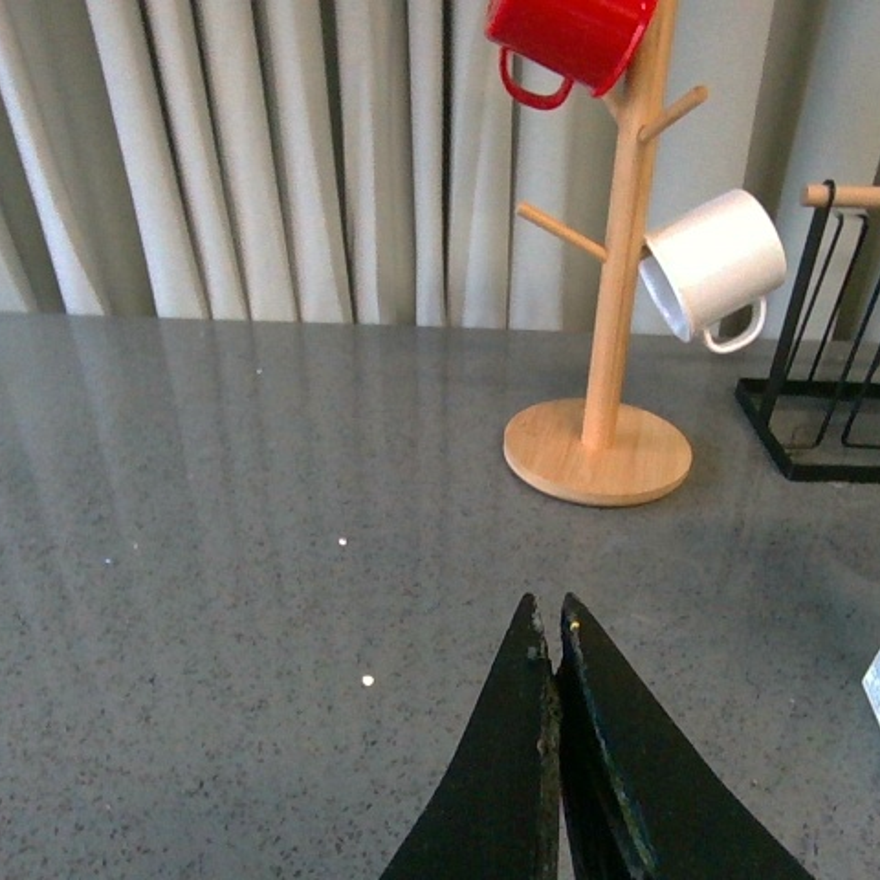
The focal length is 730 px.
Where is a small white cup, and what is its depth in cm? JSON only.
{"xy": [712, 266], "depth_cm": 41.4}
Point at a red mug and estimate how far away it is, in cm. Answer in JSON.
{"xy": [565, 41], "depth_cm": 34.9}
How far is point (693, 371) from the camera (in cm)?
64.8
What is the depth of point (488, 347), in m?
0.678
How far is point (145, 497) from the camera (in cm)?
44.9
